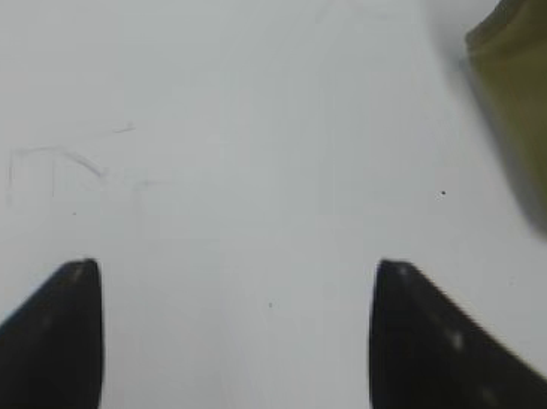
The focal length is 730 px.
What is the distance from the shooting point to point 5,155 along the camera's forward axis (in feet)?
1.293

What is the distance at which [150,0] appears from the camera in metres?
0.478

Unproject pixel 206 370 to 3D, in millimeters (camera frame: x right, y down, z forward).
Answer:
(-29, 72, 329)

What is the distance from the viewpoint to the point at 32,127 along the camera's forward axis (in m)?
0.406

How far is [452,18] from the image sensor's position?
0.477 metres

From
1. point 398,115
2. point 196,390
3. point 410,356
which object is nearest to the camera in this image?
point 410,356

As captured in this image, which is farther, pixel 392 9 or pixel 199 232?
pixel 392 9

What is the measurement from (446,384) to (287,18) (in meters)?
0.407

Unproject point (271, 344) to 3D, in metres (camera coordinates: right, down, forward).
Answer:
(-0.001, 0.062, 0.337)

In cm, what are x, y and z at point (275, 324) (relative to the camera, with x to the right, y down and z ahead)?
(0.1, 5.4, 34.3)

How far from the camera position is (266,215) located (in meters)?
0.378

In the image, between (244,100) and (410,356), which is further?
(244,100)

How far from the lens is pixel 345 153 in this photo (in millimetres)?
405

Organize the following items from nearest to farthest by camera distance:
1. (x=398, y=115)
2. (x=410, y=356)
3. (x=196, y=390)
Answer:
(x=410, y=356) → (x=196, y=390) → (x=398, y=115)

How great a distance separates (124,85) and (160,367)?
0.585 ft

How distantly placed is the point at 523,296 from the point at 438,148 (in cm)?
9.3

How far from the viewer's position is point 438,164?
0.403 metres

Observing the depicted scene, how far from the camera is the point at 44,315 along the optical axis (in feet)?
0.316

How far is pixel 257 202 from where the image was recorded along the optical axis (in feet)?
1.256

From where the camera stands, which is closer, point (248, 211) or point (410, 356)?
point (410, 356)

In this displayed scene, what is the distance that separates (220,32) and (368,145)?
127 mm

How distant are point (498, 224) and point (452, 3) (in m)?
0.178

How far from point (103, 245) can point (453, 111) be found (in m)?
0.212
